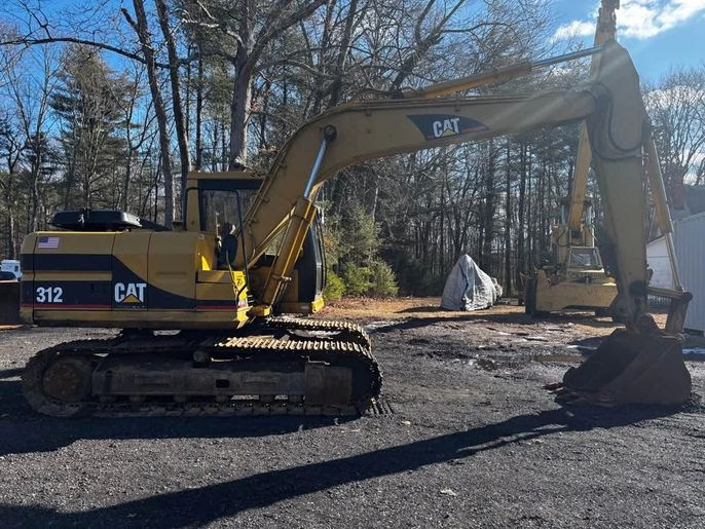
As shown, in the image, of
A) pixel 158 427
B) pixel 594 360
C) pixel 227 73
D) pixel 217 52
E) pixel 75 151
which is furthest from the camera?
pixel 75 151

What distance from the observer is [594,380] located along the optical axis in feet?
24.0

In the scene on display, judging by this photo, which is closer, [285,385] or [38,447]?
[38,447]

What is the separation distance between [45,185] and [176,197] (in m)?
25.4

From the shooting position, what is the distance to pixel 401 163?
2783cm

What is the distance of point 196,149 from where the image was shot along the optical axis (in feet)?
109

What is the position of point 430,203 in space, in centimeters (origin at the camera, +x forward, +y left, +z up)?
(4375, -584, 457)

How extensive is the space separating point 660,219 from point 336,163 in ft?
13.9

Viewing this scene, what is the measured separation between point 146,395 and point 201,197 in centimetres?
246

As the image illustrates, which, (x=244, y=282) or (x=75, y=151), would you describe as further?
(x=75, y=151)

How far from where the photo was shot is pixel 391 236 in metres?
34.5

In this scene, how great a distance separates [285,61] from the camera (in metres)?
16.6

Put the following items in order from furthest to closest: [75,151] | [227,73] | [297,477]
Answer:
[75,151]
[227,73]
[297,477]

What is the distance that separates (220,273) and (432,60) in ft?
43.1

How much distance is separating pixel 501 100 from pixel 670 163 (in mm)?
41241

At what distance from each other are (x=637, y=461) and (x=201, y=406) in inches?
176

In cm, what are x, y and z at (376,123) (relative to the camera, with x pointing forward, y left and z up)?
(705, -29, 171)

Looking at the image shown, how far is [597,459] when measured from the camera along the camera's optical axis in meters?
5.13

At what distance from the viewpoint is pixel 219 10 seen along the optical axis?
50.3 ft

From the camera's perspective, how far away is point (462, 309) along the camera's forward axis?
2066 cm

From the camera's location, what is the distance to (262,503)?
424 cm

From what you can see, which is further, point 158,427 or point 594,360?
point 594,360

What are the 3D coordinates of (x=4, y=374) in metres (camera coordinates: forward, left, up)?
(8.88, 5.31, -1.68)
